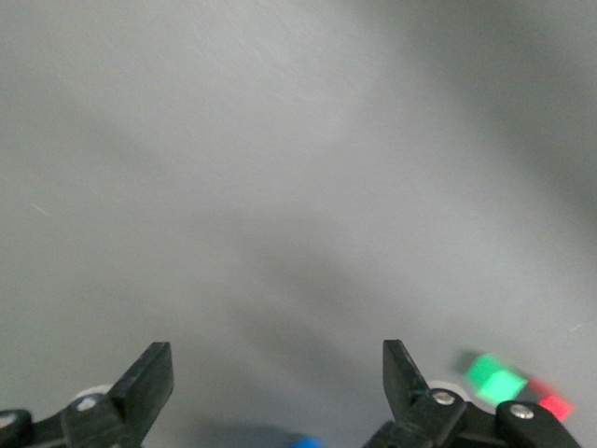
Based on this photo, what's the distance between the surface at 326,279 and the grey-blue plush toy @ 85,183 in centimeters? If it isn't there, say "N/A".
N/A
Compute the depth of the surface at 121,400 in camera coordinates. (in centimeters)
11.3 centimeters
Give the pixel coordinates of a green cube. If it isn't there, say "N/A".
494,381
